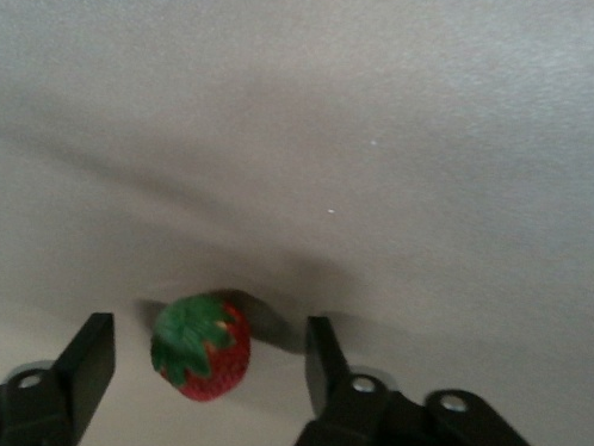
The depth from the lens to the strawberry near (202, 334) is 0.144 m.
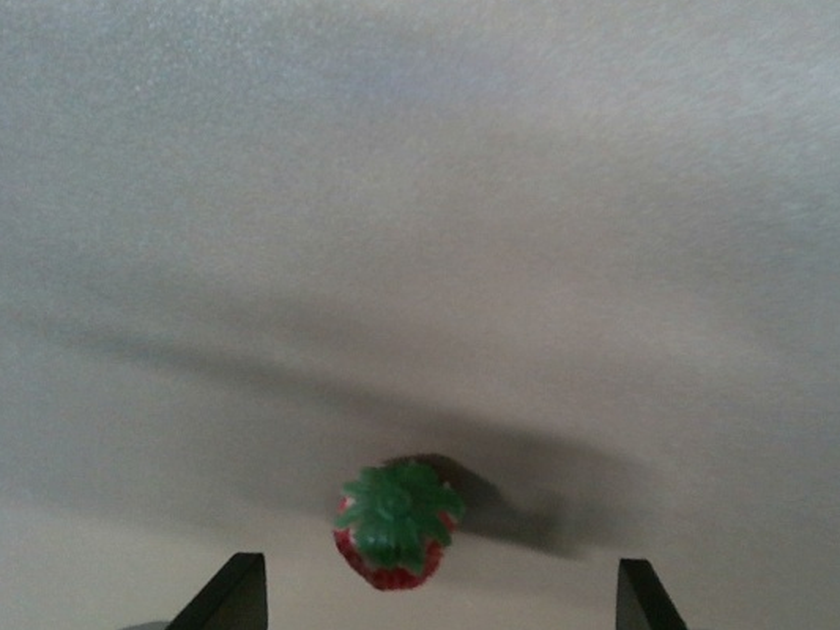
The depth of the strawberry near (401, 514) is 0.155 m.
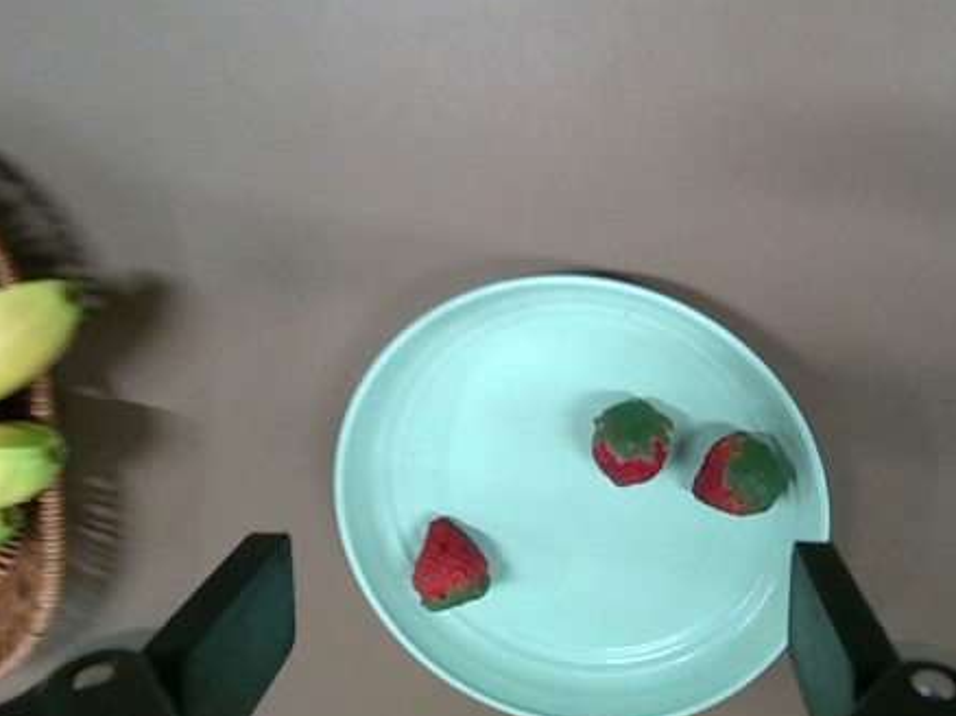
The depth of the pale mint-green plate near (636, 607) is 0.362 m.
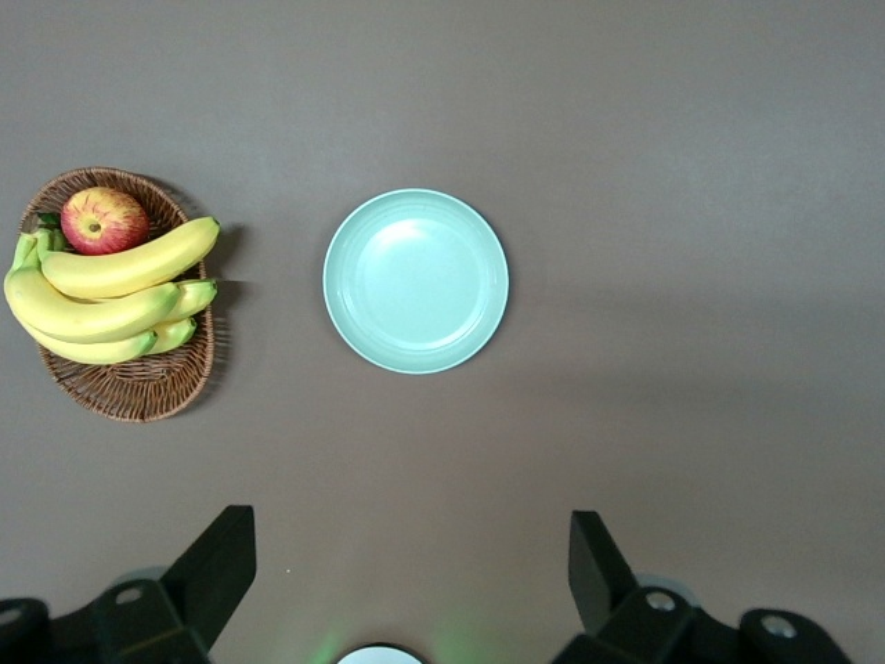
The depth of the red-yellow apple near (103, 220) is 0.522 m.
